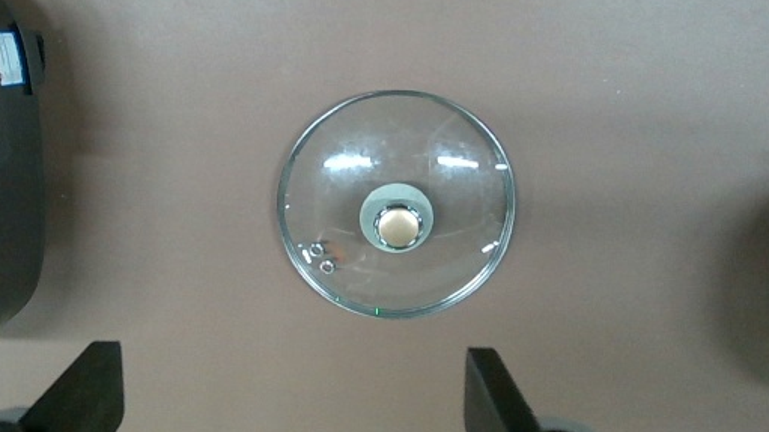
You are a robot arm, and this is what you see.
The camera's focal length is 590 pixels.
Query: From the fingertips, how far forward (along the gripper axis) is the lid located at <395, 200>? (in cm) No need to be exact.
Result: 39 centimetres
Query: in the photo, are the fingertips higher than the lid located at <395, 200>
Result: No
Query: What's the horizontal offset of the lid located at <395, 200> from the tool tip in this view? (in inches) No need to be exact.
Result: Right: 3 inches
